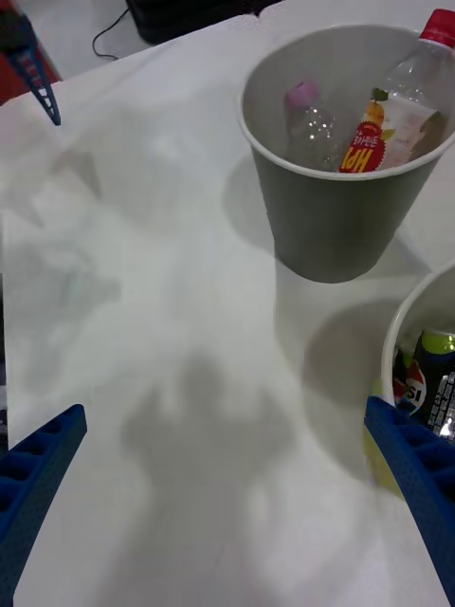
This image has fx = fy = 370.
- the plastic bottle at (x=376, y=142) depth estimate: 13.9 in.
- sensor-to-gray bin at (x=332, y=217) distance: 13.9 in.
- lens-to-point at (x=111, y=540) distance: 16.4 in.
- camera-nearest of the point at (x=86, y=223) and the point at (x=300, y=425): The point at (x=300, y=425).
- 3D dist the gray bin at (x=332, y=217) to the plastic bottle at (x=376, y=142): 3.3 in.
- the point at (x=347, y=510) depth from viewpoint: 15.5 in.
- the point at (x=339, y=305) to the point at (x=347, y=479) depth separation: 3.3 in.
